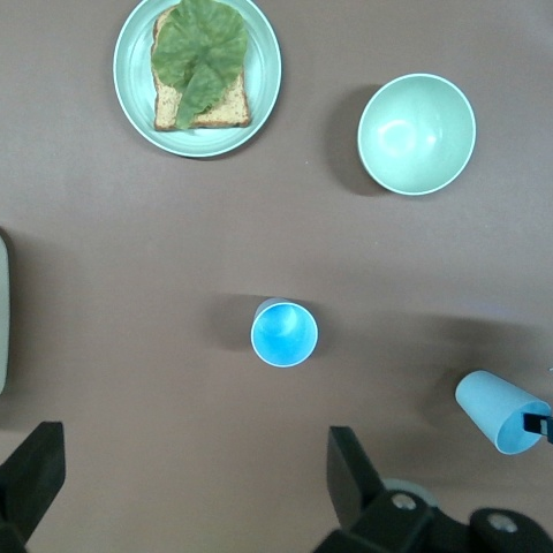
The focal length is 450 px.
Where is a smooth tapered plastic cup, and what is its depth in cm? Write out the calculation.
Pixel: (495, 403)
Endpoints: (486, 434), (513, 385)
Size in the image = √((513 − 486)² + (434 − 385)²) = 56 px
Physical size ≈ 6.6 cm
Distance from the camera = focal length × physical size / size in the image = 450 × 6.6 / 56 = 53.0 cm
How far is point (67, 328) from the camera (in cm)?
60.3
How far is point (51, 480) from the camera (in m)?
0.14
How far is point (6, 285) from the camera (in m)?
0.57
